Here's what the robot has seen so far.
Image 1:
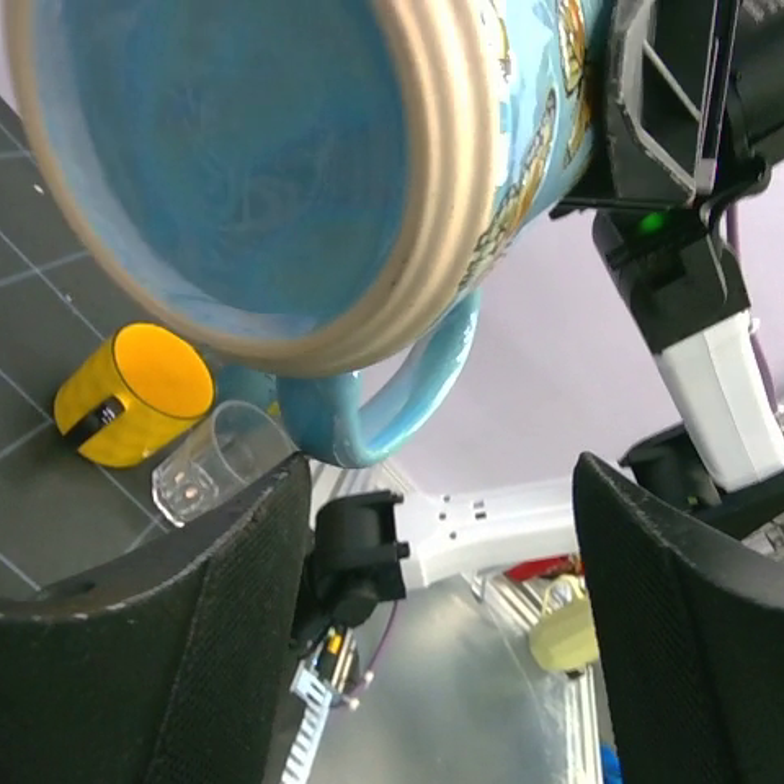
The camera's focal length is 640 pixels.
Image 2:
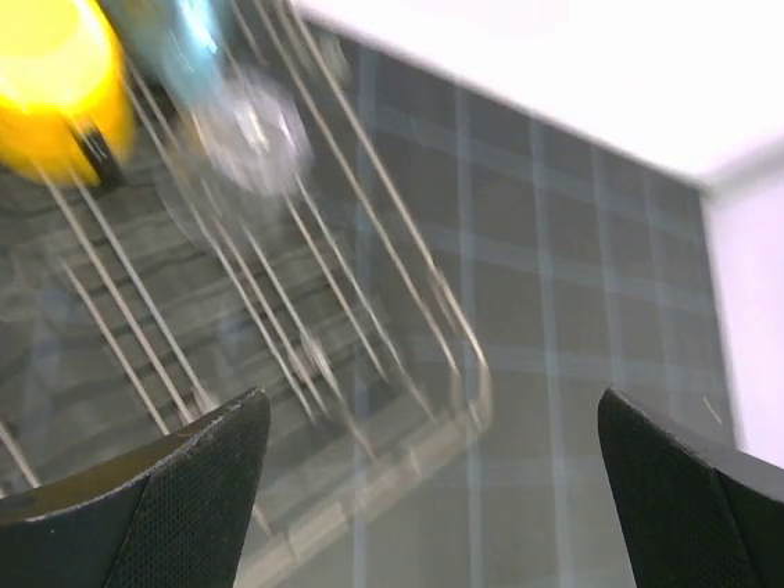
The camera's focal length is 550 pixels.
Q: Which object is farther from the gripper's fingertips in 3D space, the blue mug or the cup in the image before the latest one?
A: The cup.
